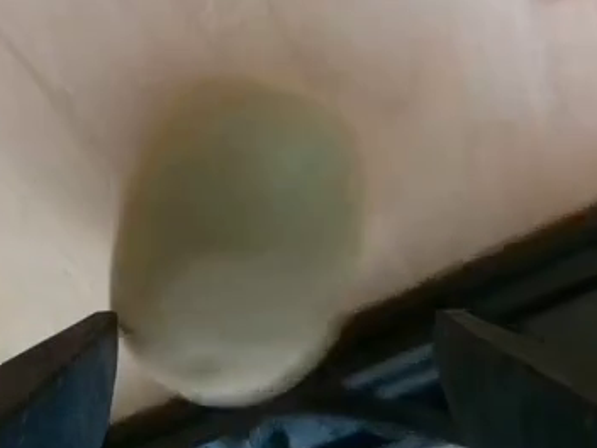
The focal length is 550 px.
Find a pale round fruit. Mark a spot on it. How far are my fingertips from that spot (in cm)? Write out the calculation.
Where the fingertips would meet: at (275, 330), depth ≈ 10.9 cm
Pale round fruit: at (239, 233), depth ≈ 11.3 cm
Forward = object depth − fingertip depth = 11.3 − 10.9 = 0.4 cm
Right of the fingertips ≈ -0.7 cm
Down from the fingertips ≈ -1.9 cm
Distance = √(forward² + right² + down²) = √(0.4² + (-0.7)² + (-1.9)²) = 2.1 cm
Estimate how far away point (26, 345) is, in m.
0.166
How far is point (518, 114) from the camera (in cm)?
13.3
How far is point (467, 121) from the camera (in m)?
0.132
